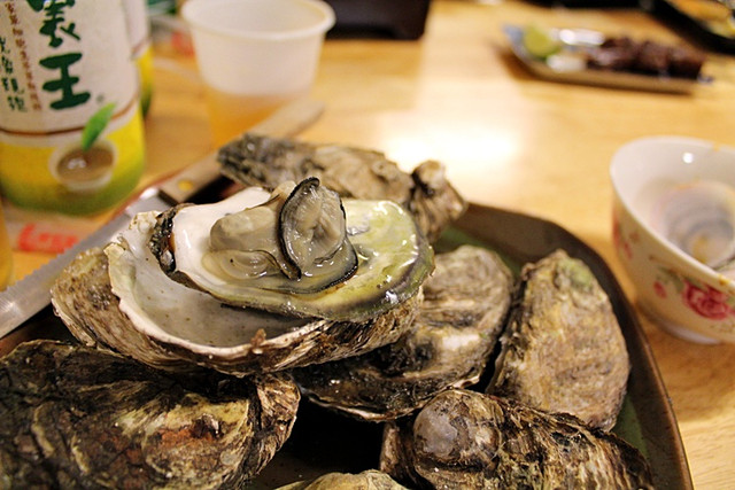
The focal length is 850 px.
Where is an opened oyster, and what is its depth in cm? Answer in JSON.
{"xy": [252, 333], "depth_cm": 27.2}
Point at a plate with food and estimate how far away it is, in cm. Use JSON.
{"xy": [606, 59], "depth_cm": 70.5}
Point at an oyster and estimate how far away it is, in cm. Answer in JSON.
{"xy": [196, 316], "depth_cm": 27.6}
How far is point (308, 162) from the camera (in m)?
0.369
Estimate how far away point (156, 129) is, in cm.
55.2
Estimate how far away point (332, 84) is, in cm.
66.4
